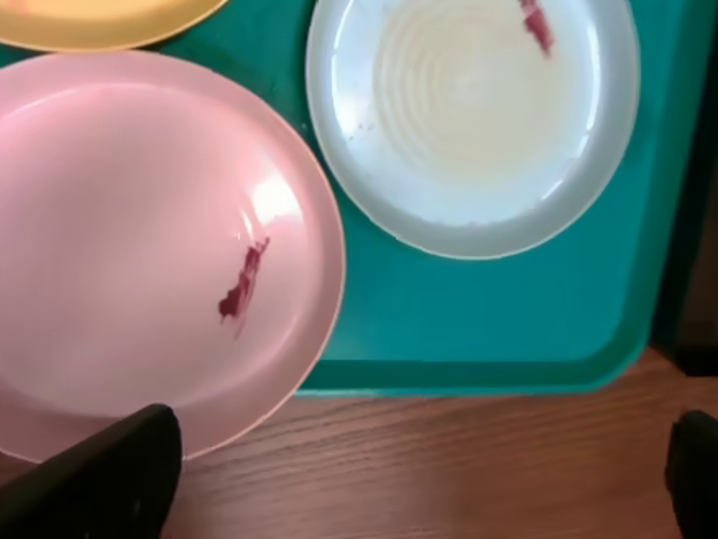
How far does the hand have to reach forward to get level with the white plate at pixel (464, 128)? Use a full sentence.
Ignoring sideways offset, the white plate at pixel (464, 128) is ahead of the fingertips along the tool axis by 0.224 metres.
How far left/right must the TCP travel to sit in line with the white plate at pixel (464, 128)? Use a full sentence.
The left-right offset of the white plate at pixel (464, 128) with respect to the end effector is 0.022 metres right.
